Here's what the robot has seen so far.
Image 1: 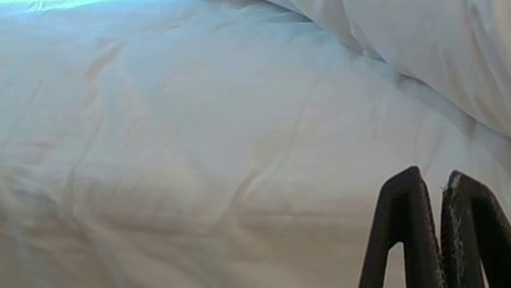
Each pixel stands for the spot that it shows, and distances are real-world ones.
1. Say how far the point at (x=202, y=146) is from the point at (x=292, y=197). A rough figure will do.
0.07 metres
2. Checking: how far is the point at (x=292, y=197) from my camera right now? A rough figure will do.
0.37 metres
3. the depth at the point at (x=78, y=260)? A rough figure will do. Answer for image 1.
0.44 metres
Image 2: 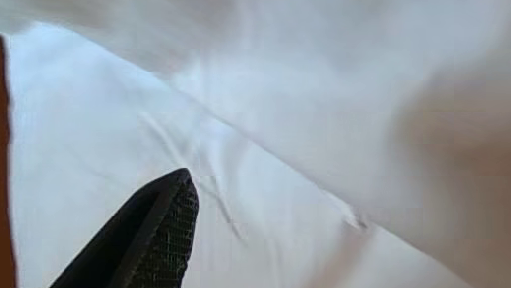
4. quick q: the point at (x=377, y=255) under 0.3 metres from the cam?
yep
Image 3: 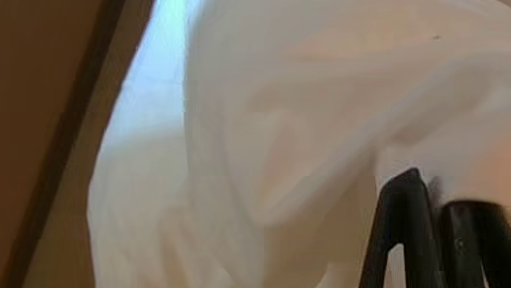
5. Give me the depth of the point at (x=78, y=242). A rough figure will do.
1.34 metres
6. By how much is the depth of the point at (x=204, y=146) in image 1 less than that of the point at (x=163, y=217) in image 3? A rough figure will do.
0.08 metres
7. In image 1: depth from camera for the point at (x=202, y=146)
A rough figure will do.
0.41 metres
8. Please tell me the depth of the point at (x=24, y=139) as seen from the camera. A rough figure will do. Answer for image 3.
1.26 metres
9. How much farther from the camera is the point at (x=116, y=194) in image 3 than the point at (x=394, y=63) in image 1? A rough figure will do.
0.13 metres
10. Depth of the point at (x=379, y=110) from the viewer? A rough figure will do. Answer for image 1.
0.39 metres
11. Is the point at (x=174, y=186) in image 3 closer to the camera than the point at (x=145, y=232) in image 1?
nope
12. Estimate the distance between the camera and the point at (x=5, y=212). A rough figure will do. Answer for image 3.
1.25 metres
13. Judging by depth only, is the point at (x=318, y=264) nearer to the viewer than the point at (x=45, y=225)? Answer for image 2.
yep
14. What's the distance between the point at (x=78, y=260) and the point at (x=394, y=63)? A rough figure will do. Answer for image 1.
0.24 metres
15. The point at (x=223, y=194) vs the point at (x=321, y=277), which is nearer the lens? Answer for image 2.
the point at (x=321, y=277)
